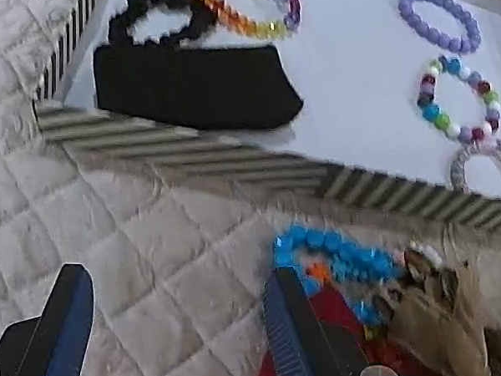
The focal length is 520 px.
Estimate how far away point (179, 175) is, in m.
0.27
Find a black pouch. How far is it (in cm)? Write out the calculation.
Position in the image: (179, 86)
Edge pixels: (96, 85), (292, 87)
Size in pixels = √((292 - 96)² + (87 - 85)²) = 196 px
True size ≈ 10.4 cm
Distance from the camera = focal length · true size / size in pixels = 520 · 10.4 / 196 = 27.6 cm
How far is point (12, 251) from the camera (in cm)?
23.5
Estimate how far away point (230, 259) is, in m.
0.24
